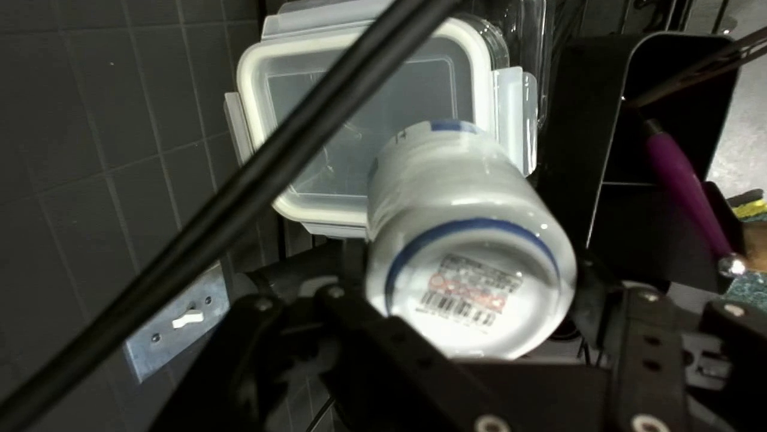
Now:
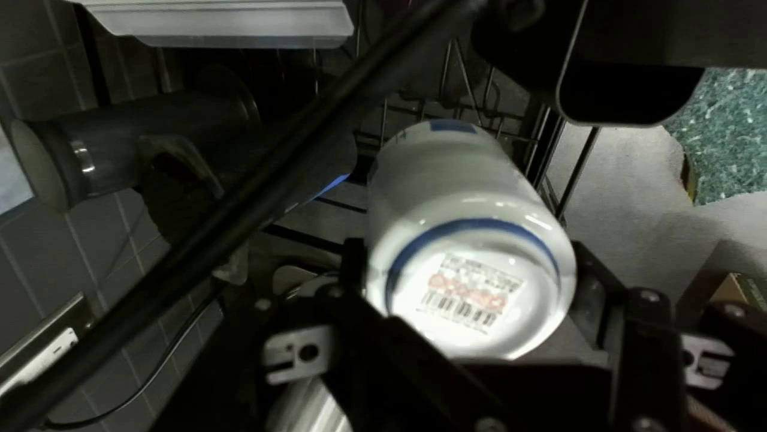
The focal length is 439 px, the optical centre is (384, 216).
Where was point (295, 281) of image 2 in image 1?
hidden
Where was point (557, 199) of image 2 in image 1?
hidden
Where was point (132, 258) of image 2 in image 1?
hidden
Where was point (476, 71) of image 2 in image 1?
hidden
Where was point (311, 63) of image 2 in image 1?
hidden
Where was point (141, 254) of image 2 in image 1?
hidden
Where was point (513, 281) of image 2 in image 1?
moved
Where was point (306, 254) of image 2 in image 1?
hidden
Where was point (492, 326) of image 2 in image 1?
moved
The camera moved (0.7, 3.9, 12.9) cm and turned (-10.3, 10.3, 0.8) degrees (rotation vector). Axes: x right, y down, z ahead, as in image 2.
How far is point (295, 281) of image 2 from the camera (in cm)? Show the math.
Match in image 1: hidden, so can't triangulate
Depth ≈ 51.9 cm
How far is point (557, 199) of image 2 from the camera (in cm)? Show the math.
Match in image 1: hidden, so can't triangulate
Depth ≈ 37.3 cm
